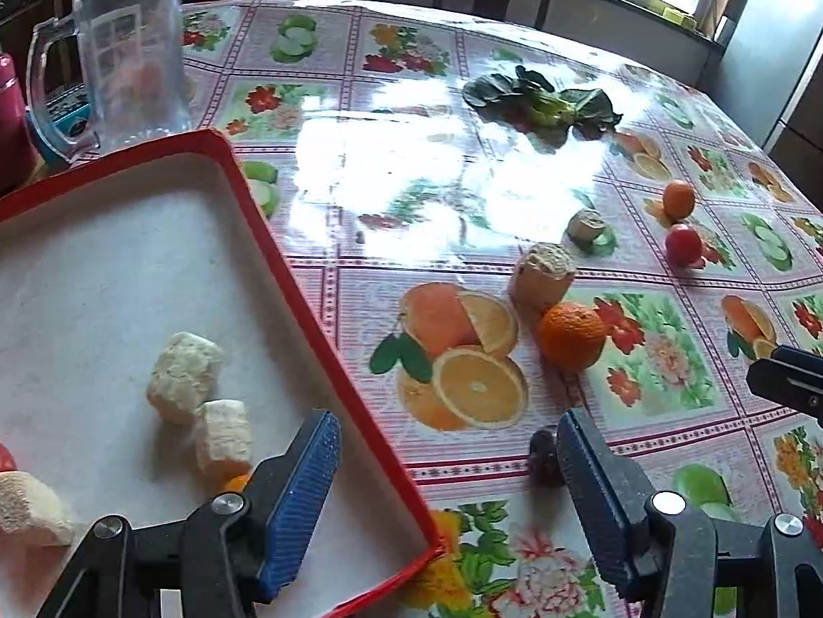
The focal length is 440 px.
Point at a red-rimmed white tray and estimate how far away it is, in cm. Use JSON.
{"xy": [84, 268], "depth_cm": 19.5}
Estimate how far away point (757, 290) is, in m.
0.329
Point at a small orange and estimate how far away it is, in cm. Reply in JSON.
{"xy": [569, 332], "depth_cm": 21.0}
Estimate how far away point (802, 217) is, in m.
0.423
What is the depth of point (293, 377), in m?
0.190
